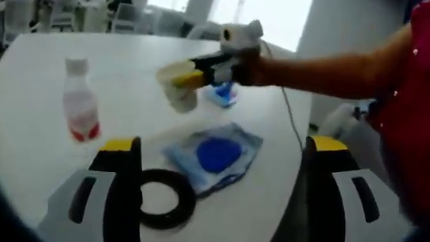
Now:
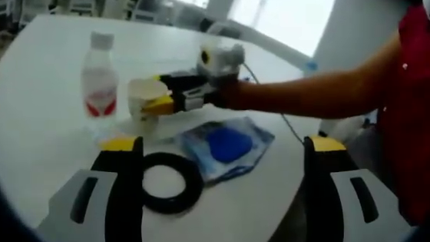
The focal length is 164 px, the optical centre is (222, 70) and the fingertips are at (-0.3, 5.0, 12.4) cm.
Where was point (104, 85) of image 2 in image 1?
[85, 110]
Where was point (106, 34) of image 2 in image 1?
[79, 60]
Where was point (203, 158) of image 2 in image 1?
[193, 171]
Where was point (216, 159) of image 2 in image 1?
[207, 170]
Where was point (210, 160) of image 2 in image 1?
[201, 172]
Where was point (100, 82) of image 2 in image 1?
[80, 108]
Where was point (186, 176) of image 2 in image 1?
[179, 190]
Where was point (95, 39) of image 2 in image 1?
[69, 65]
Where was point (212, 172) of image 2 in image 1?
[203, 184]
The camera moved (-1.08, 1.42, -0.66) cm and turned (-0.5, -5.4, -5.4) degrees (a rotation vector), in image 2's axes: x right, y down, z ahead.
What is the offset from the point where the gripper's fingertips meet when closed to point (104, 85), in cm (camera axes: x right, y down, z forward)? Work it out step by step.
In image 1: (85, 110)
Lens distortion: too large to triangulate
Depth ≈ 16.3 cm
Right of the camera ≈ -14.6 cm
Down from the camera ≈ 1.9 cm
From the fingertips = (right, down, depth) − fingertips = (-14.6, 1.9, 16.3) − (-0.3, 5.0, 12.4) = (-14.3, -3.1, 3.9) cm
If I closed now, would that point be between the fingertips? no
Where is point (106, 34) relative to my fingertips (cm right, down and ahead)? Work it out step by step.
In image 1: (79, 60)
Lens distortion: large, but it has little effect on this depth
Corrected for the turn = (79, 60) rotated by (0.5, 5.4, 5.4) degrees = (106, 48)
Disparity in y = 48 − 34 = 14 px
Pixels from centre = 48 − 70 = -22 px
Depth = (focal length × move down − pixels from centre × move ahead) / disparity = (164 × 1.42 − (-22) × (-0.66)) / 14 = (232.88 − 14.52) / 14 = 218.36 / 14 = 15.6 cm
Right of the camera ≈ -13.9 cm
Down from the camera ≈ -4.2 cm
From the fingertips = (right, down, depth) − fingertips = (-13.9, -4.2, 15.6) − (-0.3, 5.0, 12.4) = (-13.6, -9.2, 3.2) cm
If I closed now, would that point be between the fingertips? no
